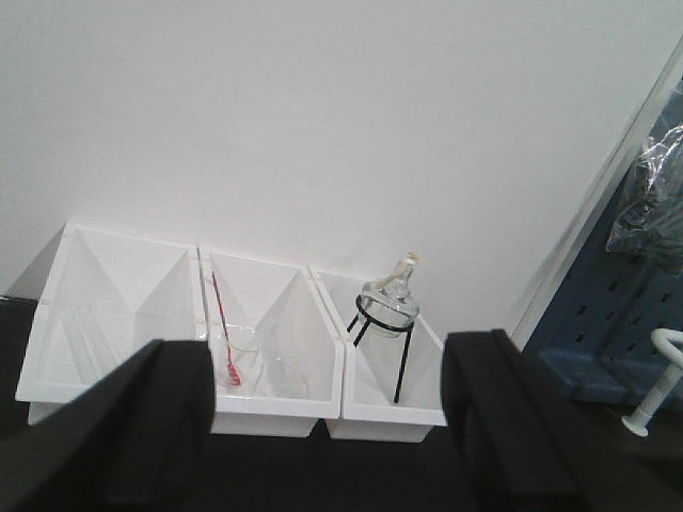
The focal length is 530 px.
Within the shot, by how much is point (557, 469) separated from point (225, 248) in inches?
25.95

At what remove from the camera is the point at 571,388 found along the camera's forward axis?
2.877 ft

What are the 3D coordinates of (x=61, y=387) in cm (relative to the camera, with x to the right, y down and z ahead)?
(-23.5, 13.4, 46.7)

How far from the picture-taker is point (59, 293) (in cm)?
52.9

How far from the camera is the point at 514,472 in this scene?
7.4 cm

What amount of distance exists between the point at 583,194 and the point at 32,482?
901 millimetres

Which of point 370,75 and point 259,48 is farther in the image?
point 370,75

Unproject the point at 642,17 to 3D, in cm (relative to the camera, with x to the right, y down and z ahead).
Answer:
(43.1, -30.0, 73.0)

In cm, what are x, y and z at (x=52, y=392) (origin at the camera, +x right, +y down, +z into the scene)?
(-24.0, 13.6, 46.4)

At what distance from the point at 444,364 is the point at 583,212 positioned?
33.17 inches

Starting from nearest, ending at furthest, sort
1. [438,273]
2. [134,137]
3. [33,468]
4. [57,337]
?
[33,468] → [57,337] → [134,137] → [438,273]

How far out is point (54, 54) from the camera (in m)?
0.552

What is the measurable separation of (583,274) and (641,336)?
0.799ft

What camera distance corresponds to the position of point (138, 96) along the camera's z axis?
0.593 m

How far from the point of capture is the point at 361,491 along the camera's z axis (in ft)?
1.877

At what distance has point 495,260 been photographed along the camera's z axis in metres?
0.858

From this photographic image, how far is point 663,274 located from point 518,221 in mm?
329

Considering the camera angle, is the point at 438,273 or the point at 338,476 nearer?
the point at 338,476

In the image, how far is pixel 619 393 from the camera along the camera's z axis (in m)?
0.919

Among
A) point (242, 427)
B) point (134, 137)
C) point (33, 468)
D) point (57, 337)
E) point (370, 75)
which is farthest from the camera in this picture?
point (370, 75)

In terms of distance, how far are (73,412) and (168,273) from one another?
2.051 feet

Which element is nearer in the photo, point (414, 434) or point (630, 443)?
point (414, 434)

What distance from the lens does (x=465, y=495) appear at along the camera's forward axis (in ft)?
2.044
